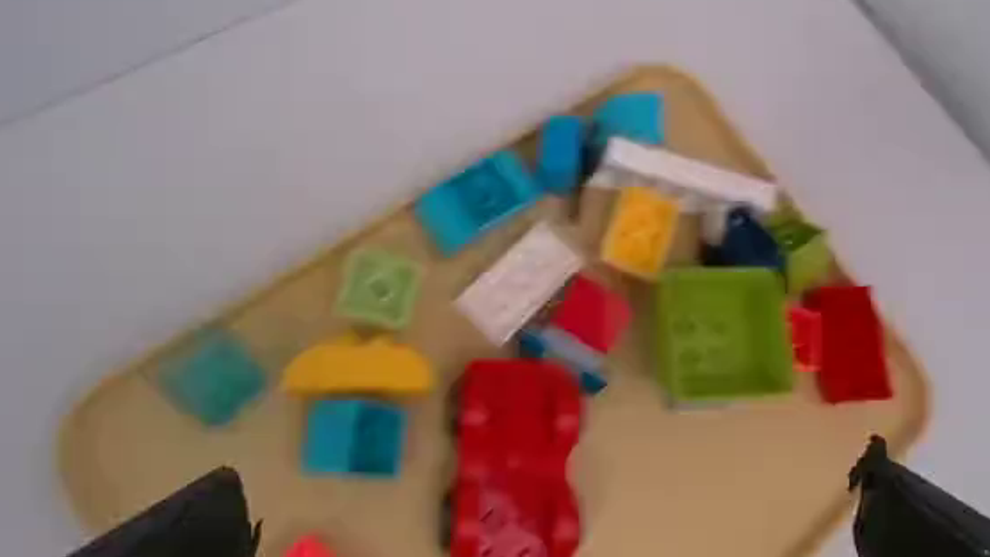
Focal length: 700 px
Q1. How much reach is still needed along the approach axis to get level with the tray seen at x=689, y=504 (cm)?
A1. ~19.0 centimeters

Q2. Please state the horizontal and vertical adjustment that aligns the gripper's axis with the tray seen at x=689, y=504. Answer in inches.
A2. Right: 2.8 inches, down: 7.8 inches

